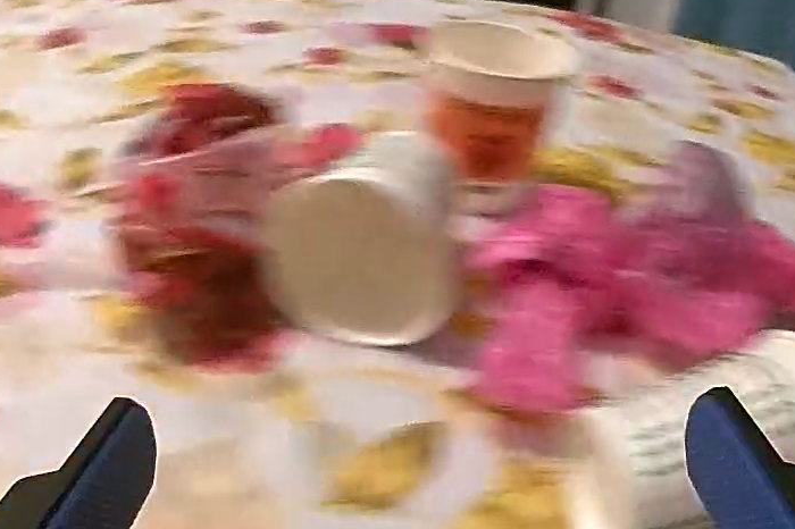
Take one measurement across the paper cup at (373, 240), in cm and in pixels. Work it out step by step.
Physical size ≈ 6.8 cm
Opposite edges: (265, 249), (449, 234)
Apparent size = √((449 − 265)² + (249 − 234)²) = 185 px
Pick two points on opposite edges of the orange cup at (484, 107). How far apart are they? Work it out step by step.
Physical size ≈ 5.9 cm
Opposite edges: (427, 81), (542, 134)
Apparent size = √((542 − 427)² + (134 − 81)²) = 127 px
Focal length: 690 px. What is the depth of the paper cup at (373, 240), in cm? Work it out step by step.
Depth = focal length × physical size ÷ apparent size = 690 × 6.8 ÷ 185 = 25.4 cm
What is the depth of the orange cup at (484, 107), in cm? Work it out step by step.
Depth = focal length × physical size ÷ apparent size = 690 × 5.9 ÷ 127 = 32.1 cm
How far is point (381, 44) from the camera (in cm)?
52.0
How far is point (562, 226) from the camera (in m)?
0.260
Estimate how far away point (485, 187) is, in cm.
33.5
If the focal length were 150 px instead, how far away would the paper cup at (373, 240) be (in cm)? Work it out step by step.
Depth = focal length × physical size ÷ apparent size = 150 × 6.8 ÷ 185 = 5.5 cm
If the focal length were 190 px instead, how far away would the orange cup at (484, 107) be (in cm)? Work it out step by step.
Depth = focal length × physical size ÷ apparent size = 190 × 5.9 ÷ 127 = 8.8 cm
